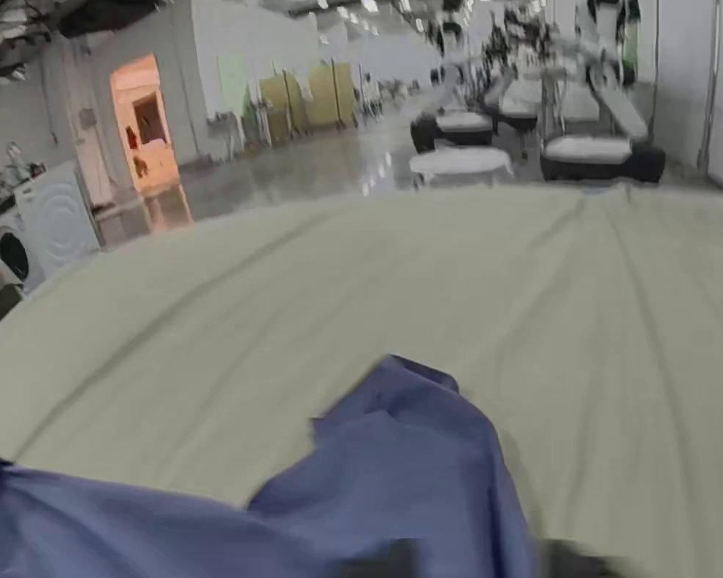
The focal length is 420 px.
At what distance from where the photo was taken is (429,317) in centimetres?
40.9

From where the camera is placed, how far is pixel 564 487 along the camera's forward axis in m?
0.203

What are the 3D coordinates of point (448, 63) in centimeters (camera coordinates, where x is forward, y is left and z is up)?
(320.5, -60.6, 194.5)

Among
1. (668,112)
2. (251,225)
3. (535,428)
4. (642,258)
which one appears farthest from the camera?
(668,112)

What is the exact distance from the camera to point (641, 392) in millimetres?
253

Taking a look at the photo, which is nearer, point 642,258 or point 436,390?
point 436,390

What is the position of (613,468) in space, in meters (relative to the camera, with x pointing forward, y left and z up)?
(0.204, -0.153, -0.109)

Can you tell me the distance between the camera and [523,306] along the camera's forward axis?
0.393 meters

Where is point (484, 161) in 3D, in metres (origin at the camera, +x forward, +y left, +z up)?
(1.160, -0.340, 0.385)

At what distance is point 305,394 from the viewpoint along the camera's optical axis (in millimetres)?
340

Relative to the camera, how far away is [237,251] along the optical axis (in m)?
0.731

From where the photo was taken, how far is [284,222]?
32.61 inches

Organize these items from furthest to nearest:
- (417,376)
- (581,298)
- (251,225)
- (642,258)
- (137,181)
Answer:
(137,181), (251,225), (642,258), (581,298), (417,376)

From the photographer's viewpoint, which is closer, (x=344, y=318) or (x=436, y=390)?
(x=436, y=390)

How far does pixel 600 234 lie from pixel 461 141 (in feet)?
10.254

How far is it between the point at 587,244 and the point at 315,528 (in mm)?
505

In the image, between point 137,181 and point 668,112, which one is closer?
point 668,112

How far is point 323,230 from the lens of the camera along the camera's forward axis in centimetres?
73.7

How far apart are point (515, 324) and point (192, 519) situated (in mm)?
309

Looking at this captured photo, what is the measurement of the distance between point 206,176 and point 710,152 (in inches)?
235.02

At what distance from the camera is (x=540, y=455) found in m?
0.230

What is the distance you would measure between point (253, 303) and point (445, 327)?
0.258 metres

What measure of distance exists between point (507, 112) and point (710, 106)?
2.264 meters
